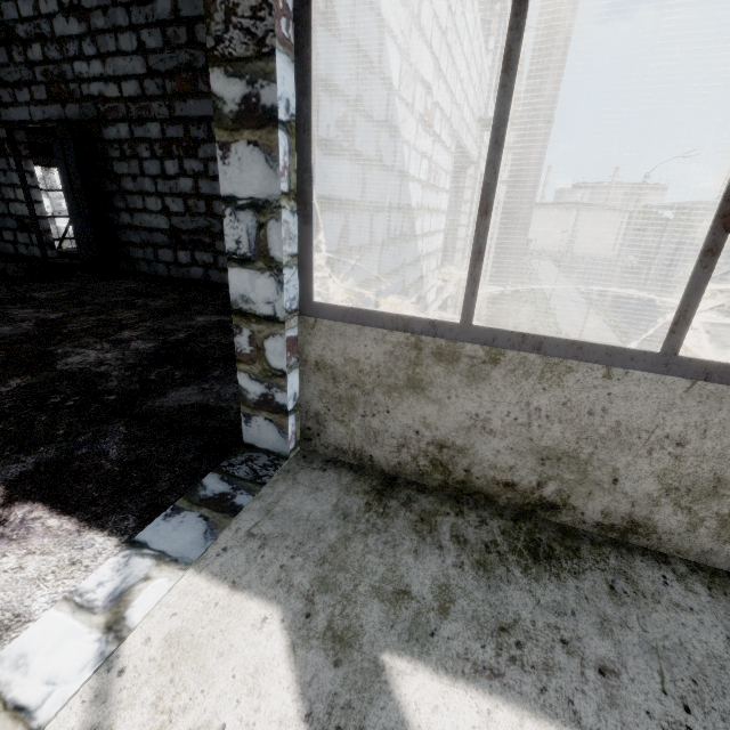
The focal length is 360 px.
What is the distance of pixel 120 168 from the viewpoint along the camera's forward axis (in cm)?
571

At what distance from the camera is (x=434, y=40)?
122 inches

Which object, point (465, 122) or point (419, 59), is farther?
point (465, 122)

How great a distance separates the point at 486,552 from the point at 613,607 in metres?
0.46

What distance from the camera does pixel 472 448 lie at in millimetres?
1719

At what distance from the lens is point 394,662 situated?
114cm

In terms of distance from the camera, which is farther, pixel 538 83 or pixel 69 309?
pixel 538 83

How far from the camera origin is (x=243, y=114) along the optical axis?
1422mm

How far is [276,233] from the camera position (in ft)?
5.09

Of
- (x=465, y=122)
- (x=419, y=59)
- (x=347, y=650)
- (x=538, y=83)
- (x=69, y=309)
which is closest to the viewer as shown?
(x=347, y=650)

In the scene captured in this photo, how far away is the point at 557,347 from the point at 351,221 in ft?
4.54

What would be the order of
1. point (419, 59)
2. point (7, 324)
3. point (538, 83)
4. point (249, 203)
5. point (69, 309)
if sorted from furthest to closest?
point (538, 83)
point (69, 309)
point (7, 324)
point (419, 59)
point (249, 203)

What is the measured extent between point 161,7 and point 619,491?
6.95 meters

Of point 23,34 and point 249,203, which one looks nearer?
point 249,203

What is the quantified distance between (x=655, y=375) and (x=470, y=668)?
1.19 meters

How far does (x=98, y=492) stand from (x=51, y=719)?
908 millimetres

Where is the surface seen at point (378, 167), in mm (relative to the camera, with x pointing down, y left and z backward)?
(-1322, -88, -2438)

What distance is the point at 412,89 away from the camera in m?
2.81

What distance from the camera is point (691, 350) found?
755 inches

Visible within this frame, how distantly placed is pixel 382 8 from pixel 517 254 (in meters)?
5.91

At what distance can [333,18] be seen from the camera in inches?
63.3

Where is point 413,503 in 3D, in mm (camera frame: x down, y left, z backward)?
(667, -233, -1758)

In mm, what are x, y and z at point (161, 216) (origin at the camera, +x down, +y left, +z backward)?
(-2350, 3214, -5762)
